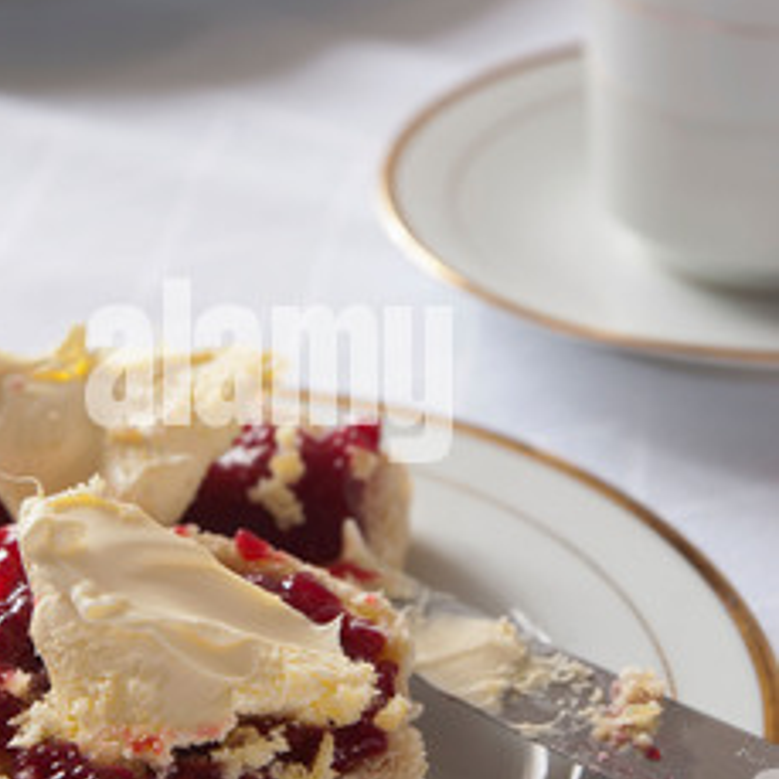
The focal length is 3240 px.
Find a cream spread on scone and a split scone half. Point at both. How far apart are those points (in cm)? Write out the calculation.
Cream spread on scone: at (164, 637), depth ≈ 41.7 cm
Split scone half: at (137, 746), depth ≈ 41.5 cm
Difference across the image ≈ 1.4 cm
Depth difference = 41.7 - 41.5 = 0.2 cm
Total distance = √(difference across the image² + depth difference²) = √(1.4² + 0.2²) = 1.4 cm
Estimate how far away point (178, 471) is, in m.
0.467
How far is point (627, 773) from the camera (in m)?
0.438
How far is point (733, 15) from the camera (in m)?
0.557
